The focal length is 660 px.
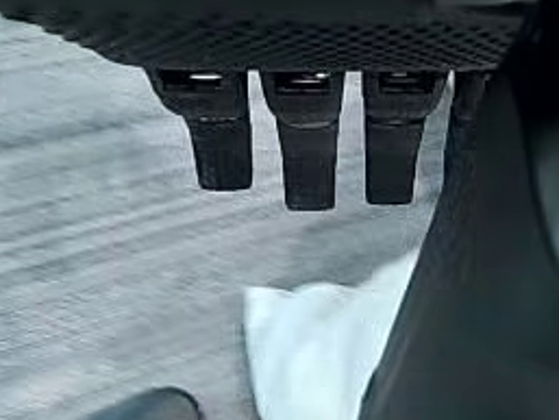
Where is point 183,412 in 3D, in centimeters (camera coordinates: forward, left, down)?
(57.9, 7.6, 16.4)

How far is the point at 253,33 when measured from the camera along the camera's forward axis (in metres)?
0.081

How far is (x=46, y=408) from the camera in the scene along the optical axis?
580 millimetres

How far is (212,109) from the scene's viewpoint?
0.143 m

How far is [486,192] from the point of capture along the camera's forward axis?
0.229 ft

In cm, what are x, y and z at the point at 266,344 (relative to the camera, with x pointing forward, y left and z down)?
(58.6, 0.9, 11.4)

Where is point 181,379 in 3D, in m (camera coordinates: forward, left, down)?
(0.589, 0.079, 0.140)

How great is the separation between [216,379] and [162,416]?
0.165 feet

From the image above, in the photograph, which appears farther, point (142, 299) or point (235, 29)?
point (142, 299)

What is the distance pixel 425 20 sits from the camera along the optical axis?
0.074m

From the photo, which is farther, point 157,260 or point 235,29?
point 157,260

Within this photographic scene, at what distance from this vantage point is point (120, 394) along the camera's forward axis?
585 millimetres

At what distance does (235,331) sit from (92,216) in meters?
0.158

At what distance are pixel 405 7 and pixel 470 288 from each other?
0.106ft

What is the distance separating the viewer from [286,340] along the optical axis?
0.574 metres

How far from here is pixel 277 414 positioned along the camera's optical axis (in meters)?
0.577

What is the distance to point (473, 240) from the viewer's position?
0.072m

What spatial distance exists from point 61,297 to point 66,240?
1.83 inches

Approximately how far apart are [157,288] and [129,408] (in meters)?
0.096

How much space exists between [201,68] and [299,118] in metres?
0.053
